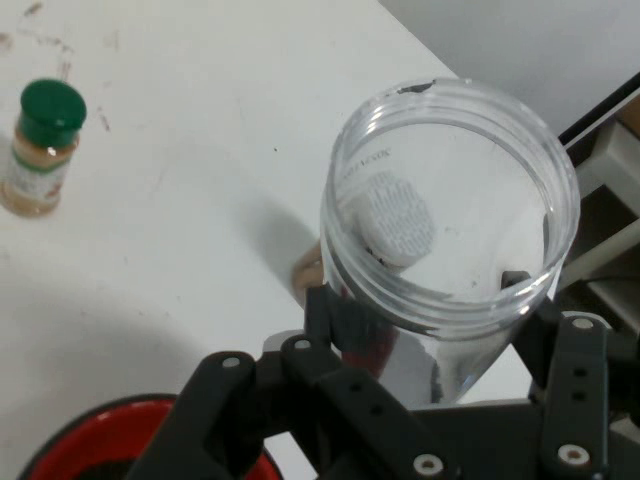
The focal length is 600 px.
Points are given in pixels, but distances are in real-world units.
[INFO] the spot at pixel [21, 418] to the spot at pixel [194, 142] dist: 0.266 m
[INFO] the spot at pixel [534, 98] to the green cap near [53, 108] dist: 1.006 m
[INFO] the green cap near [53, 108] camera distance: 0.352 m
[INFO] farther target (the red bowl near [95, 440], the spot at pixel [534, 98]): the spot at pixel [534, 98]
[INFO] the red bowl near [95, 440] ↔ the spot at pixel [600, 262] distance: 1.175 m
